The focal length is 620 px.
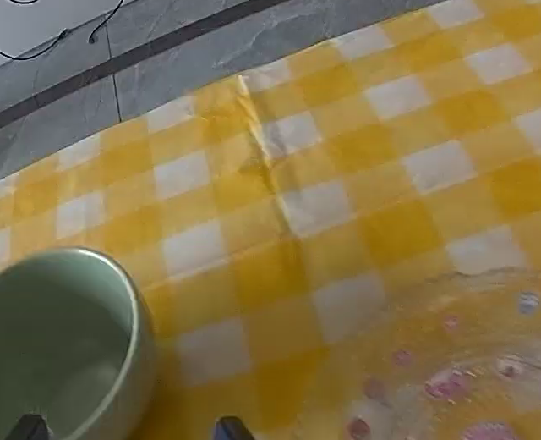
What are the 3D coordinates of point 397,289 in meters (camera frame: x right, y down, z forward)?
(0.053, 0.028, 0.259)

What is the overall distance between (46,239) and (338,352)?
7.10 inches

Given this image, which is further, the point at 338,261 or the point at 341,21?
the point at 341,21

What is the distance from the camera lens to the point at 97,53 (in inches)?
48.55

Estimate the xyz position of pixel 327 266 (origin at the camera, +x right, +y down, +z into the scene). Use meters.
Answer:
(0.025, 0.020, 0.275)

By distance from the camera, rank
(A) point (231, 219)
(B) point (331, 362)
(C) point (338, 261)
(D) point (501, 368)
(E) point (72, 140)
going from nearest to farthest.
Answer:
(D) point (501, 368), (B) point (331, 362), (C) point (338, 261), (A) point (231, 219), (E) point (72, 140)

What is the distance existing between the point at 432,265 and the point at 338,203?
0.183ft

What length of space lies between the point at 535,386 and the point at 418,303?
0.193ft

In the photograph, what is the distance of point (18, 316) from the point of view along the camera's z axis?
0.838 ft

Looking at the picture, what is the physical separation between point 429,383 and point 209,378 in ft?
0.298

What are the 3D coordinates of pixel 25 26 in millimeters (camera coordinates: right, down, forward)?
(-516, -435, 1273)

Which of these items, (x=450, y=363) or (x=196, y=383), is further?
(x=196, y=383)

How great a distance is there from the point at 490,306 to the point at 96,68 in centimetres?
110.0

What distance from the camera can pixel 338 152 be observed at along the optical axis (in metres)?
0.315

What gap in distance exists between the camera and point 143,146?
36.0cm

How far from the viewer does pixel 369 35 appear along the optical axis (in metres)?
0.369

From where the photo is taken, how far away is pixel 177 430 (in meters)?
0.244

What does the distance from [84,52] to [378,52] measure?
102.7 centimetres

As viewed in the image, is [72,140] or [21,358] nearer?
[21,358]

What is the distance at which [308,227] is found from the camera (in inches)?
11.48

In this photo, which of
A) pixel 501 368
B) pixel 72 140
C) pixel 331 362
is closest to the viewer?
pixel 501 368

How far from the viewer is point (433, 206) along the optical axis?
28.0cm

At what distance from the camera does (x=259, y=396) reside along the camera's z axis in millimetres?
246
